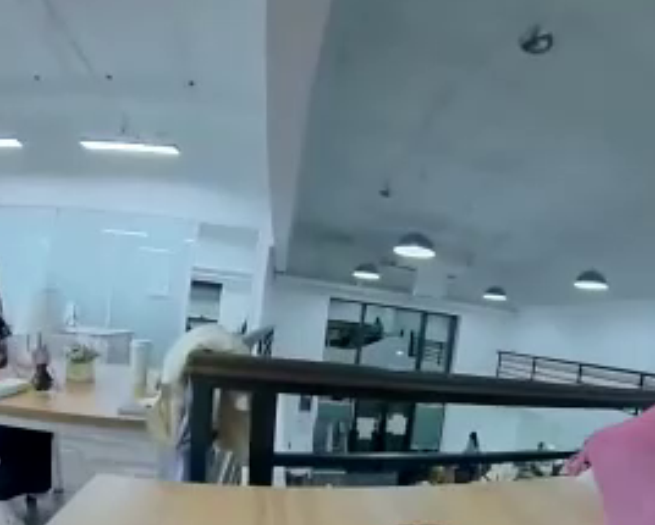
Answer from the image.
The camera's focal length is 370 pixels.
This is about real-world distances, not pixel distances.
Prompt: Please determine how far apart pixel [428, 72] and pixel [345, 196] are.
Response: 268 centimetres

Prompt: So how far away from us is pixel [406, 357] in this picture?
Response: 657 centimetres

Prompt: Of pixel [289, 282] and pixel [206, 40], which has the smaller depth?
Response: pixel [206, 40]

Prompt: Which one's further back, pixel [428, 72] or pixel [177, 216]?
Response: pixel [177, 216]

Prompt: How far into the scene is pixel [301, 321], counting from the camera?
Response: 654 centimetres

